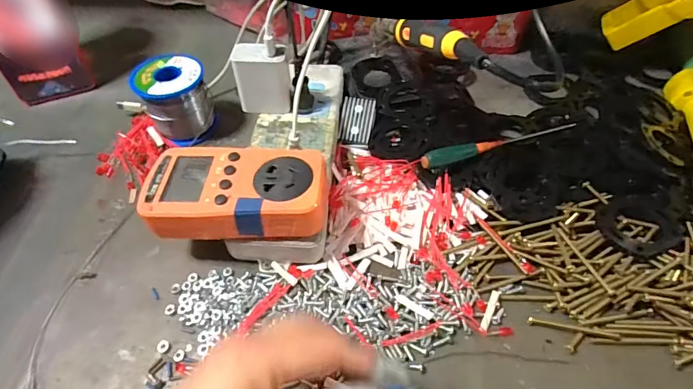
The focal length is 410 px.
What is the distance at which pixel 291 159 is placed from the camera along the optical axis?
0.304 meters

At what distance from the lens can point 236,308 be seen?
0.297 m

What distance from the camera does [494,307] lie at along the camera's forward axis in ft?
0.974

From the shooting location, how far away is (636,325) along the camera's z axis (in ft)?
0.954

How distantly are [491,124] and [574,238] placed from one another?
0.468 ft

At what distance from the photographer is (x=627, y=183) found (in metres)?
0.350

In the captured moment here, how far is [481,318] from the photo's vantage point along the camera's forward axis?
11.51 inches

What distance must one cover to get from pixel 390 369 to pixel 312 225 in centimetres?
12.5

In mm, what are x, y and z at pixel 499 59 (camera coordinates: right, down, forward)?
(182, -162, 495)

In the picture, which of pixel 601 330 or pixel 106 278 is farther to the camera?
pixel 106 278

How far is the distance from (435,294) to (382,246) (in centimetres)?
5.5

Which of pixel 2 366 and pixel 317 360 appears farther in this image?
pixel 2 366

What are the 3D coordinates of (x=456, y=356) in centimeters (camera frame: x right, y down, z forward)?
(7.4, 10.9, 27.8)

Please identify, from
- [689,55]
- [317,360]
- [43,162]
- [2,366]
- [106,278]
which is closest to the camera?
[317,360]

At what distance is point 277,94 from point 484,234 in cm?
21.4

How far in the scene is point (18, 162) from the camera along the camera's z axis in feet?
1.297

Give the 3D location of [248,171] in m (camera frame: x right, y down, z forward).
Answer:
(-0.071, -0.017, 0.299)

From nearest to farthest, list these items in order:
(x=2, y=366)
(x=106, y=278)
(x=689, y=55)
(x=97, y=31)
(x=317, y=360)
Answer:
(x=317, y=360), (x=2, y=366), (x=106, y=278), (x=689, y=55), (x=97, y=31)

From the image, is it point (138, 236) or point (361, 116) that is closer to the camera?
point (138, 236)

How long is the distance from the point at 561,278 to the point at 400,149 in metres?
0.170

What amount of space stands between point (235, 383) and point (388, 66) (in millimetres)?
375

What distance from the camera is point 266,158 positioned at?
12.05 inches

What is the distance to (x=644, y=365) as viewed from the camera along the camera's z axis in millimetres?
275
